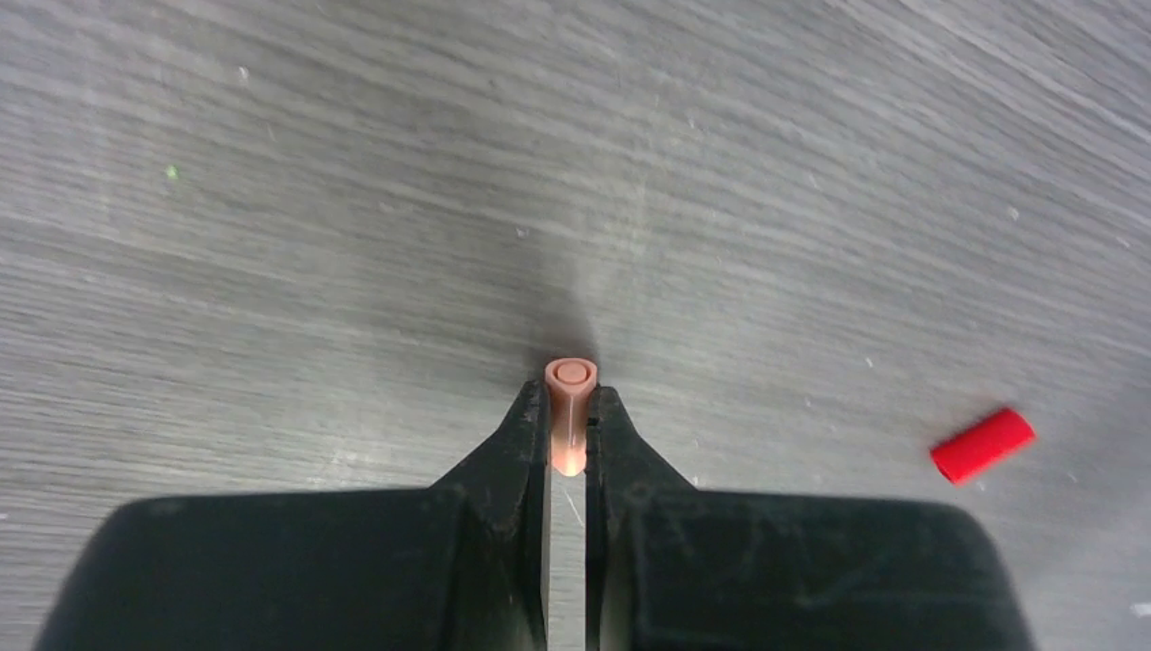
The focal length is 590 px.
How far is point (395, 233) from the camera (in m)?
0.123
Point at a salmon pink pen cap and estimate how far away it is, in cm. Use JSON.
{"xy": [569, 373], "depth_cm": 14.0}
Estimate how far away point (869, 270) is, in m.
0.153
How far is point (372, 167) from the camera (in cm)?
11.4
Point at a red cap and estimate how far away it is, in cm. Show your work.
Position in the image: (1001, 434)
Opposite edges: (940, 469), (1025, 421)
Apparent span = √((1025 - 940)² + (469 - 421)²) = 98 px
True span ≈ 3.1 cm
Depth = focal length · true span / apparent span = 590 · 3.1 / 98 = 18.7 cm
